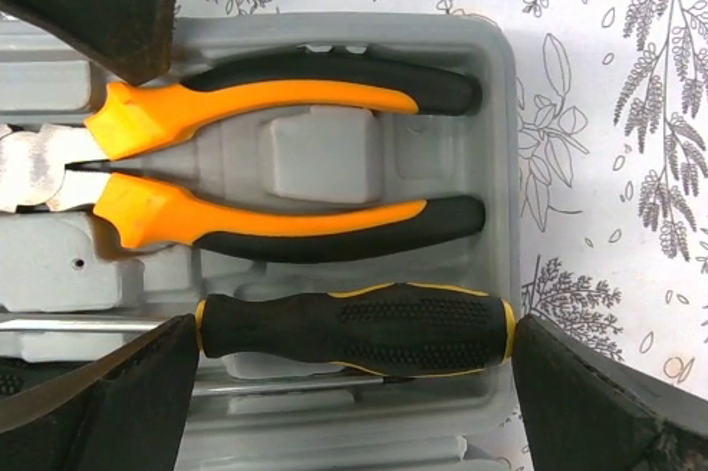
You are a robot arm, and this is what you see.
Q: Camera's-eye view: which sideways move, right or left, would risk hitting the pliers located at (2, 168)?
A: left
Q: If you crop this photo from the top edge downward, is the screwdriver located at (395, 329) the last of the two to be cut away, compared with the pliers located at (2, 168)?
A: yes
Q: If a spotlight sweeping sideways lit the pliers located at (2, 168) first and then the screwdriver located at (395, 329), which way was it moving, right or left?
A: right
